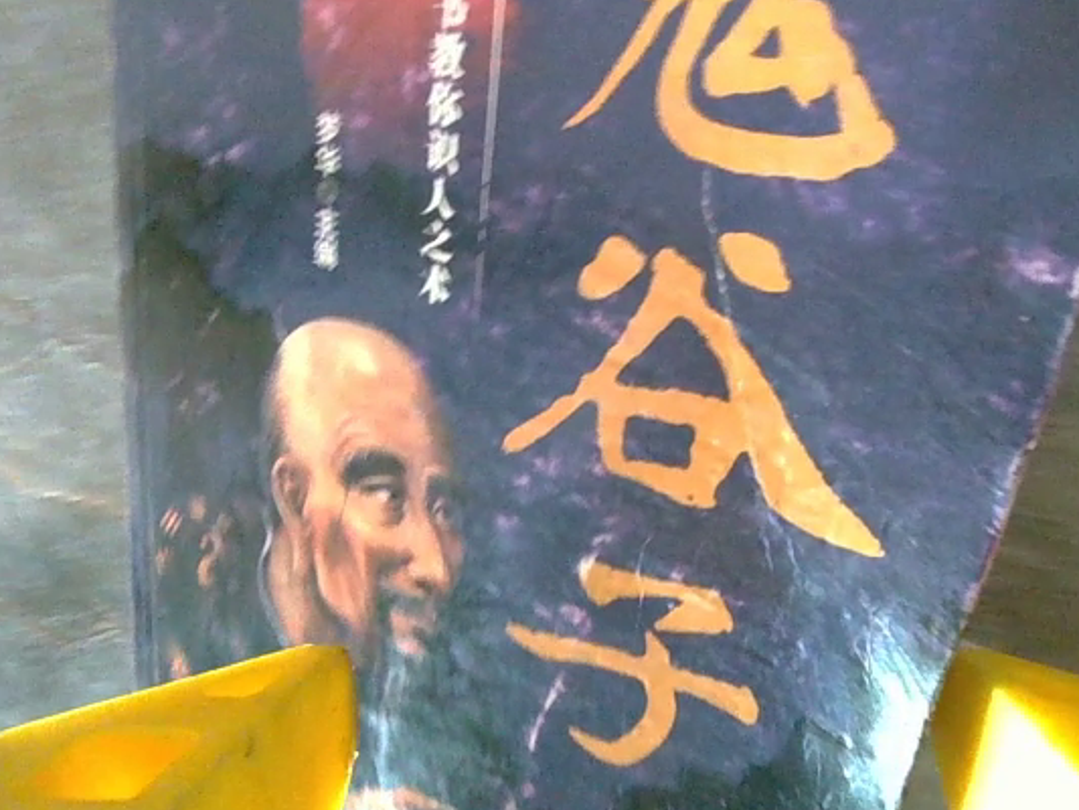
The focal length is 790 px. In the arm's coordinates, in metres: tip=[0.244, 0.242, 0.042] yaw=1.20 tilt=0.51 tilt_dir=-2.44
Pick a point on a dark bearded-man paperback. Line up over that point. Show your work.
Dark bearded-man paperback: at (606, 272)
Spot straight below the gripper: (647, 685)
Error right in the picture ≈ -0.008 m
Error up in the picture ≈ 0.047 m
Picture right, in the arm's axes = (cos(yaw), sin(yaw)) = (cos(1.20), sin(1.20)) = (0.362, 0.932)
Picture up, in the arm's axes = (-sin(yaw), cos(yaw)) = (-0.932, 0.362)
Move = error right × picture right + error up × picture up = -0.008 × (0.362, 0.932) + 0.047 × (-0.932, 0.362) = (-0.047, 0.010) m
Goal = tip + move = (0.244, 0.242) + (-0.047, 0.010) = (0.197, 0.252) m
Distance to move = √((-0.047)² + 0.010²) = 0.048 m
Lined up to begin with (within 0.02 m)? 0.048 ≥ 0.02, so no
